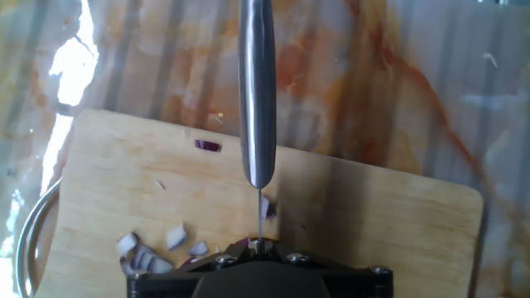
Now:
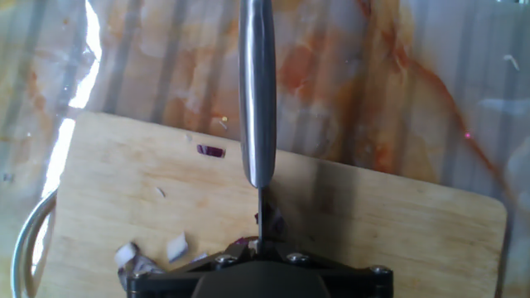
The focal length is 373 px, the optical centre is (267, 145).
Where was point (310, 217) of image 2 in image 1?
[301, 207]
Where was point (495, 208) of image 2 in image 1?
[473, 197]
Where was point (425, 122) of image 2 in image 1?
[409, 117]
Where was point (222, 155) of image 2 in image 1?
[218, 149]
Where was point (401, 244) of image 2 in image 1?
[386, 231]
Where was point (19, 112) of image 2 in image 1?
[21, 109]
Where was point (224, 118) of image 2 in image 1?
[220, 114]
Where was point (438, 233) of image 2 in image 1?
[421, 221]
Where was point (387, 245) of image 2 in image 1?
[373, 232]
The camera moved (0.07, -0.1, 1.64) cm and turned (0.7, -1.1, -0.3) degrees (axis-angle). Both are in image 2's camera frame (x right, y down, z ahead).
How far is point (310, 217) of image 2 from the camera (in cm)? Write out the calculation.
Match in image 1: (301, 207)
Lens distortion: small
Corrected for the turn = (301, 207) rotated by (-0.7, 1.1, 0.3) degrees = (308, 212)
Shift in y = 212 - 217 = -5 px, too small to triangulate
Depth ≈ 27.9 cm
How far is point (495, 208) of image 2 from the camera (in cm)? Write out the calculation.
Match in image 1: (473, 197)
Lens distortion: small
Corrected for the turn = (473, 197) rotated by (-0.7, 1.1, 0.3) degrees = (483, 203)
Shift in x = 483 - 495 = -12 px
Pixels from centre = 483 - 267 = 216 px
Depth = (focal length * move right - pixels from centre * move ahead) / shift = (373 * 0.07 - 216 * 1.64) / (-12) = (26.11 - 354.24) / (-12) = -328.13 / (-12) = 27.3 cm
